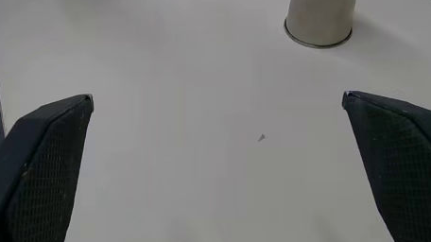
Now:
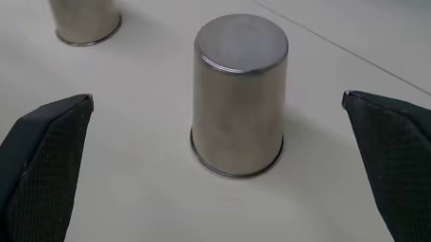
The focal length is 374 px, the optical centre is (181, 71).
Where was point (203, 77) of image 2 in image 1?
out of view
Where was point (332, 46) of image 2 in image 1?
out of view
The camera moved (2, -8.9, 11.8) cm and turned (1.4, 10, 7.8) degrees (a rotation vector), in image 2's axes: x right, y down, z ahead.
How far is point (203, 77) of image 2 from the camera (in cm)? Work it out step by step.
Same point in image 1: out of view, so can't triangulate
Depth ≈ 19.0 cm
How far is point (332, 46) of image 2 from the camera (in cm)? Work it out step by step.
Same point in image 1: out of view, so can't triangulate
Depth ≈ 29.7 cm
